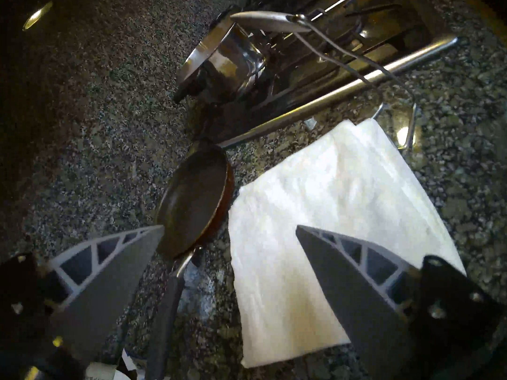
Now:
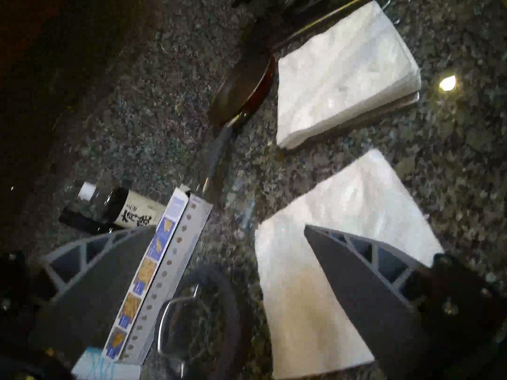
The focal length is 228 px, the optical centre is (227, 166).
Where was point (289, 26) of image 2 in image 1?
[245, 121]
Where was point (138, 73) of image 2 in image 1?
[59, 184]
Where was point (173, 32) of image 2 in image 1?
[105, 123]
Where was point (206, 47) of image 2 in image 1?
[148, 137]
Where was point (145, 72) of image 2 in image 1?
[68, 180]
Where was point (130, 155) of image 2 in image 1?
hidden
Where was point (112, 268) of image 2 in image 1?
on the gripper
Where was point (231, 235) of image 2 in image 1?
out of view
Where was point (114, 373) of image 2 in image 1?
out of view
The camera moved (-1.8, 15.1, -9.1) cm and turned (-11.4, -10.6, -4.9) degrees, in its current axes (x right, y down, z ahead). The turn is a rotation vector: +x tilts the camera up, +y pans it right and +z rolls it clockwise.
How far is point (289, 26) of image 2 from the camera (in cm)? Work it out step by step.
In image 1: (245, 121)
Lens distortion: too large to triangulate
Depth ≈ 48.0 cm
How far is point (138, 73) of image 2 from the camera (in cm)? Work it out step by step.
In image 1: (59, 184)
Lens distortion: too large to triangulate
Depth ≈ 52.6 cm
